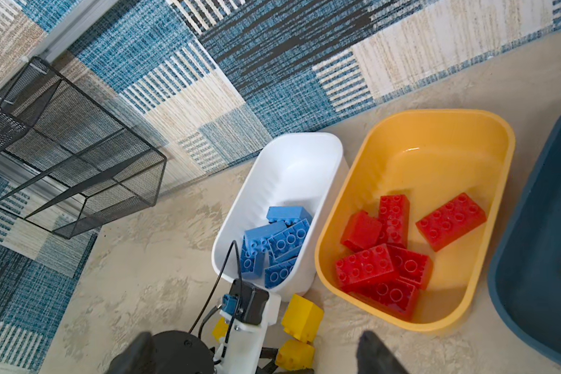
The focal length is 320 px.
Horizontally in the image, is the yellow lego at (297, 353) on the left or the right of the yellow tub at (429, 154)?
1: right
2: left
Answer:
2
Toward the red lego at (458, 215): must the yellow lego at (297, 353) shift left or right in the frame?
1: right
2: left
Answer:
1
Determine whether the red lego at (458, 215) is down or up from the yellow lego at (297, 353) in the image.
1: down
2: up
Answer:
2
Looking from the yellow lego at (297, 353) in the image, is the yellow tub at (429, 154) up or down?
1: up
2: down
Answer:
1
